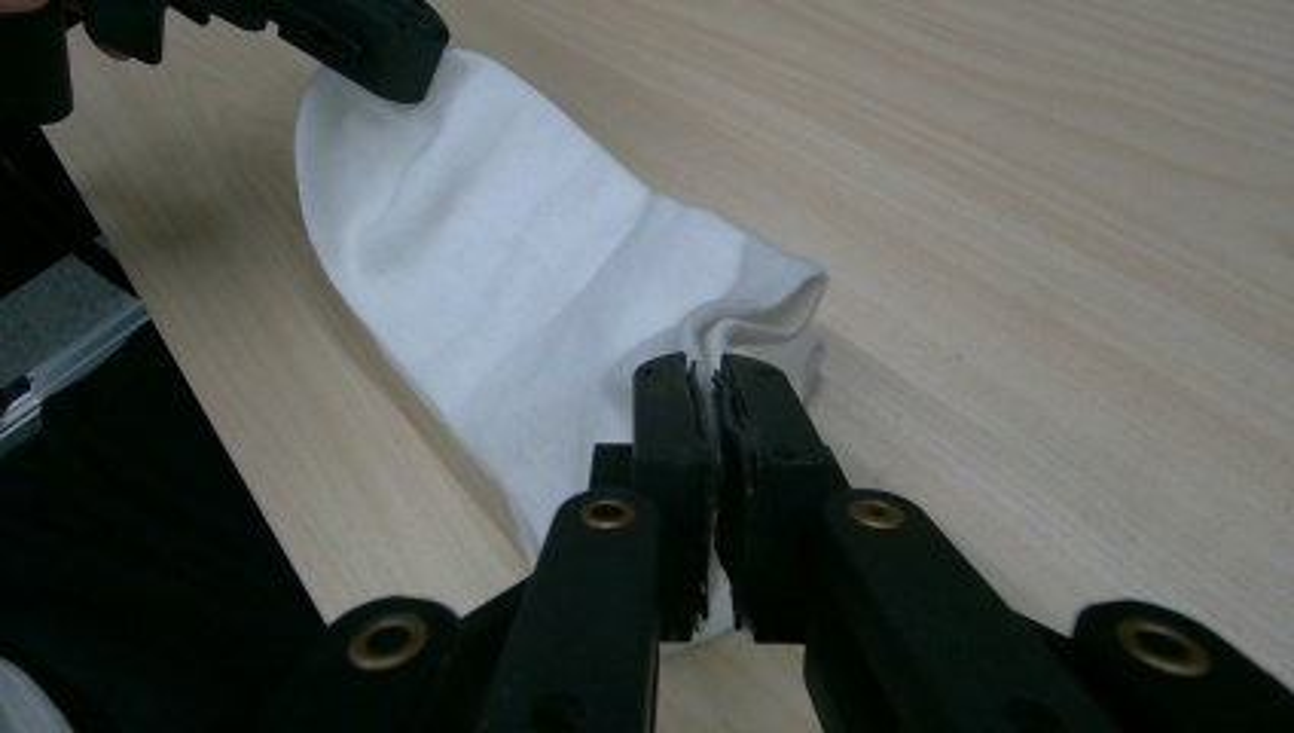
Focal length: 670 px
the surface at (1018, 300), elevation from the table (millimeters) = 0
